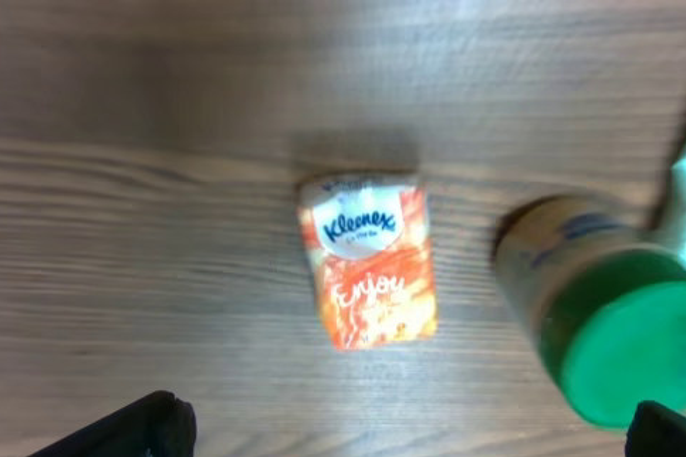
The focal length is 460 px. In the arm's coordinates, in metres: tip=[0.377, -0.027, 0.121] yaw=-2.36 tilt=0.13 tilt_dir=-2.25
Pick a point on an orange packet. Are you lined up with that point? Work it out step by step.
Orange packet: pixel (362, 210)
Where the gripper would land: (371, 234)
Offset right in the image ~ -0.004 m
Offset up in the image ~ 0.011 m
Image right, in the arm's axes = (cos(yaw), sin(yaw)) = (cos(-2.36), sin(-2.36)) = (-0.710, -0.704)
Image up, in the arm's axes = (-sin(yaw), cos(yaw)) = (0.704, -0.710)
Move = offset right * image right + offset up * image up = -0.004 * (-0.710, -0.704) + 0.011 * (0.704, -0.710) = (0.011, -0.005) m
Goal = tip + move = (0.377, -0.027) + (0.011, -0.005) = (0.388, -0.032) m
Distance to move = sqrt(0.011**2 + (-0.005)**2) = 0.012 m
Lined up (within 0.02 m)? 0.012 < 0.02, so yes
